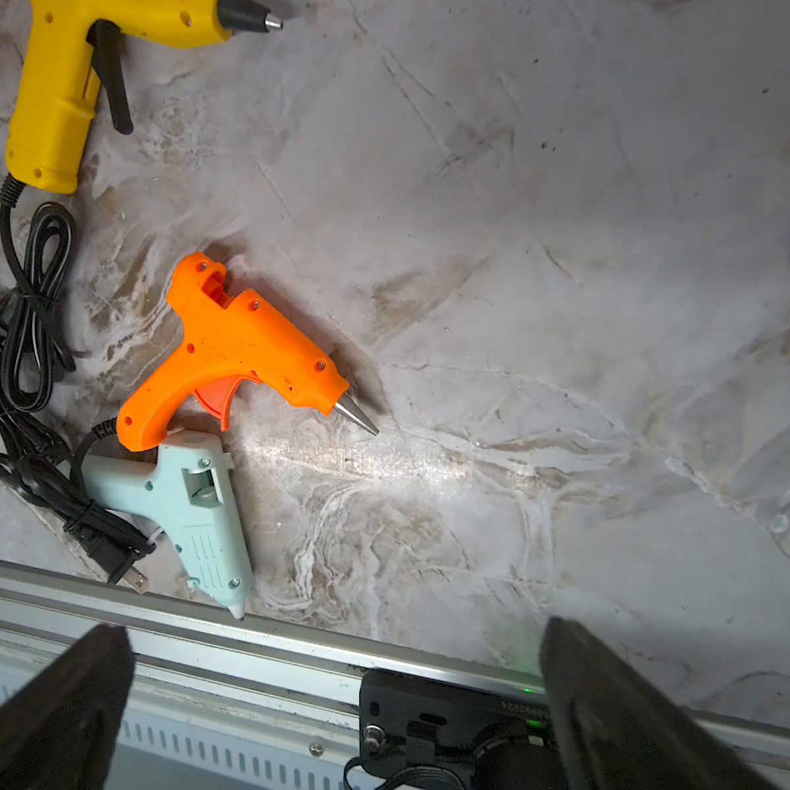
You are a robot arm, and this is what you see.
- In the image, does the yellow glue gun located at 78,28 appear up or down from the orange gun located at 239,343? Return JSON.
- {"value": "up"}
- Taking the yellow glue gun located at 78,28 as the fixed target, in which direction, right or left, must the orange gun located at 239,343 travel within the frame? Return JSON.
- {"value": "left"}
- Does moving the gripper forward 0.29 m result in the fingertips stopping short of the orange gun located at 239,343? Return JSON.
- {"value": false}
